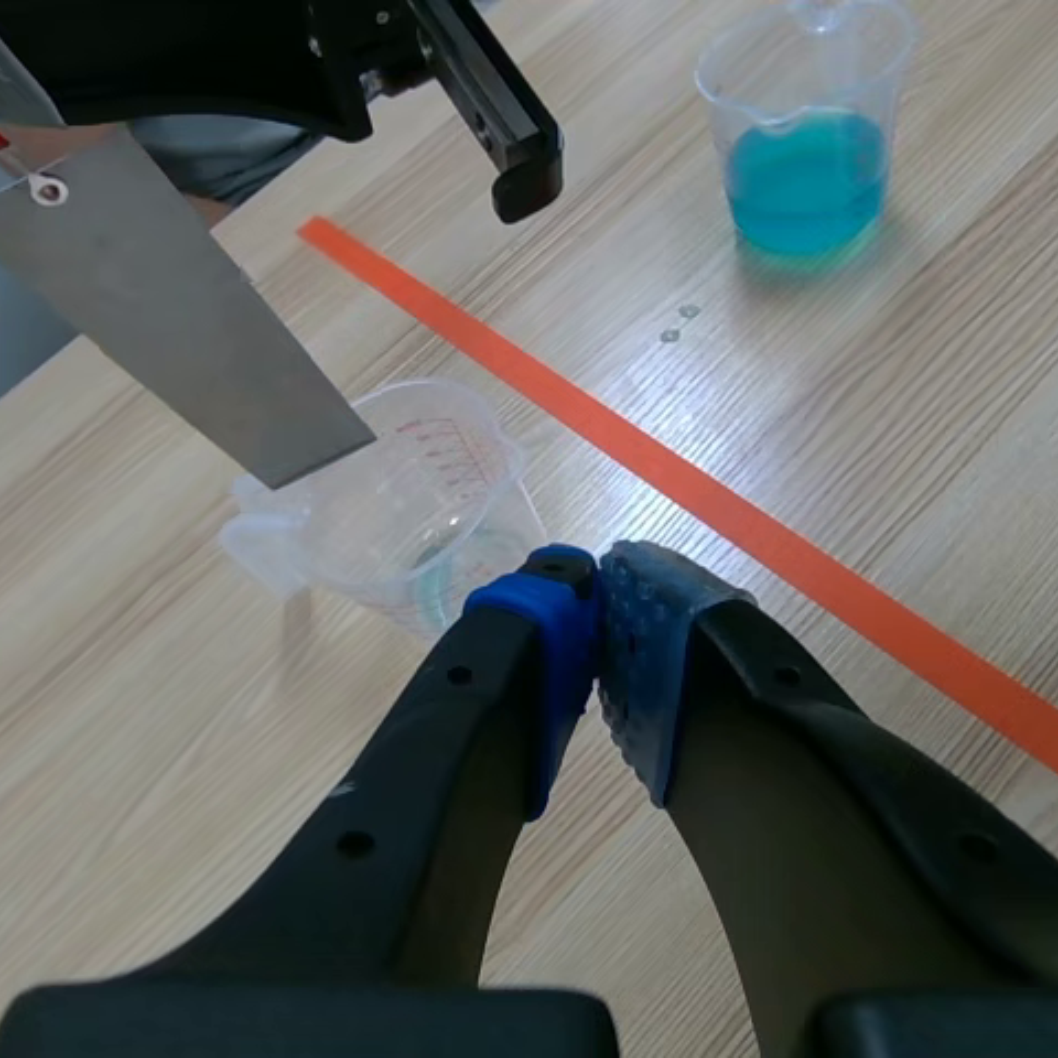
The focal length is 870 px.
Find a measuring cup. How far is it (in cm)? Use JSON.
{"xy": [799, 82], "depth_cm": 43.2}
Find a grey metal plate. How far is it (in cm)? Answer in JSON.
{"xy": [122, 258], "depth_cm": 17.1}
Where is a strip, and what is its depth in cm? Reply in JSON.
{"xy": [1015, 710], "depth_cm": 31.2}
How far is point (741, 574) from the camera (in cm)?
36.5
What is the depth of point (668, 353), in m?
0.432
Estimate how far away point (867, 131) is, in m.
0.379
